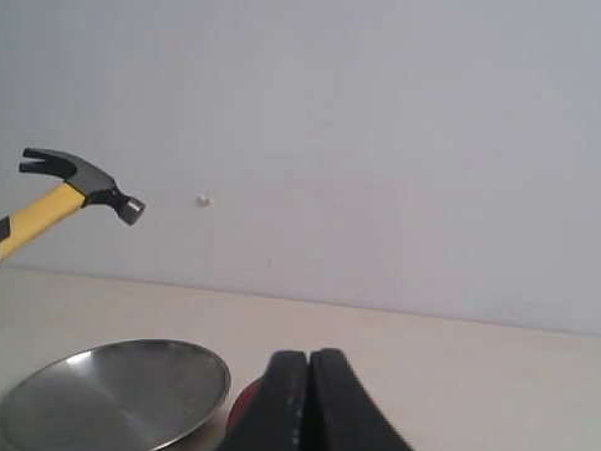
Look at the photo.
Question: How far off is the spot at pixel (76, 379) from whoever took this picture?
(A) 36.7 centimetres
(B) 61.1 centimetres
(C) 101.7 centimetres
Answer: (B)

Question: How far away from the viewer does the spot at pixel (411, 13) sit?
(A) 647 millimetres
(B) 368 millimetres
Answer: (A)

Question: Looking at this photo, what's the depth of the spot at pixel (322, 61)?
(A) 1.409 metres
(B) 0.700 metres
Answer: (B)

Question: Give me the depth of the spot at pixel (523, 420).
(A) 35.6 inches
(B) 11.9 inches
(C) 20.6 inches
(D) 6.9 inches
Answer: (C)

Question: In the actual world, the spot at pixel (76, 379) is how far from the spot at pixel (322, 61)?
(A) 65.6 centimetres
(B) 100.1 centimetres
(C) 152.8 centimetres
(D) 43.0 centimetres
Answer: (D)

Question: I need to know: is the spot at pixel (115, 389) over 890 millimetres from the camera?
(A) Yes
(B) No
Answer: (B)

